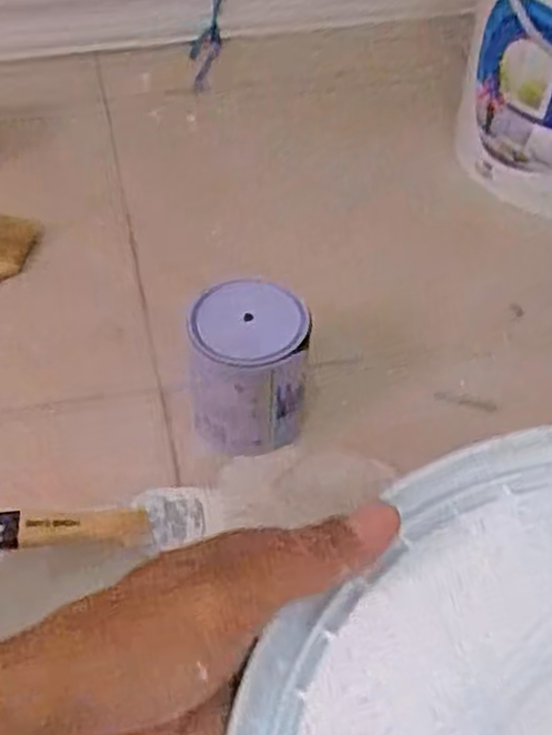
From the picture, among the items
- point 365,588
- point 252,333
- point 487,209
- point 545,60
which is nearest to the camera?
point 365,588

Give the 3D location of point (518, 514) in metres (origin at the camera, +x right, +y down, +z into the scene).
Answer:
(0.091, 0.056, 0.312)

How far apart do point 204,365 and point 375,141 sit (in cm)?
60.3

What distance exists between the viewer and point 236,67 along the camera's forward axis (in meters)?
1.156

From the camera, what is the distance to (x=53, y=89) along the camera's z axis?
1156 mm

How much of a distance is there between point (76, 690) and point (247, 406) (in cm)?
46.2

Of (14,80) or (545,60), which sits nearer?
(545,60)

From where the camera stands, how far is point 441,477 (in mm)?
314

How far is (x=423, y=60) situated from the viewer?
1.120 m

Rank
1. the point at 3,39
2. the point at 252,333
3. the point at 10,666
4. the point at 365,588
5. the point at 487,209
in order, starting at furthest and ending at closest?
the point at 3,39
the point at 487,209
the point at 252,333
the point at 365,588
the point at 10,666

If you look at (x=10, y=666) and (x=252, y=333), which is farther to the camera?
(x=252, y=333)

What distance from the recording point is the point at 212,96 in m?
1.169

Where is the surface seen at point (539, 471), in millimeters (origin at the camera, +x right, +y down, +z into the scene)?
(101, 41, 321)

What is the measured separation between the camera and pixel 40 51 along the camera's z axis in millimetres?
1132

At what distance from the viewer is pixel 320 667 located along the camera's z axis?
10.70 inches

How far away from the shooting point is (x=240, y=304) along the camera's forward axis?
0.698 metres

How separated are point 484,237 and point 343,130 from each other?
10.78 inches

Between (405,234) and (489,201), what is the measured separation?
0.127m

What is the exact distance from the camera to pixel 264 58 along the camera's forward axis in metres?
1.154

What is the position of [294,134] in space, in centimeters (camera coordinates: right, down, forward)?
(2.4, -31.8, 118.6)

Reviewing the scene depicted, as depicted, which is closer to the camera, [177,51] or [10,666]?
[10,666]

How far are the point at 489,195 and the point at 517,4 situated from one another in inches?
8.55

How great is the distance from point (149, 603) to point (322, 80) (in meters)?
1.024
